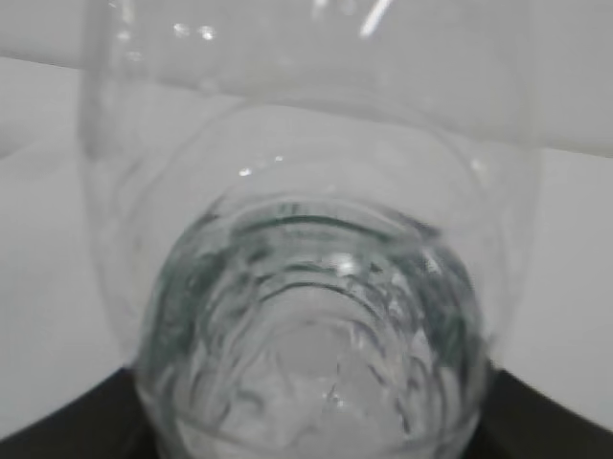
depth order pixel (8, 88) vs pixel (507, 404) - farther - pixel (8, 88)
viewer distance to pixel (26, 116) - 21 in
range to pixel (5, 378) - 10 in
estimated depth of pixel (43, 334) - 11 in
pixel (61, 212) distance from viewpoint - 15 in
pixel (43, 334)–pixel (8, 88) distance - 18 in
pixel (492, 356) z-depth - 10 in
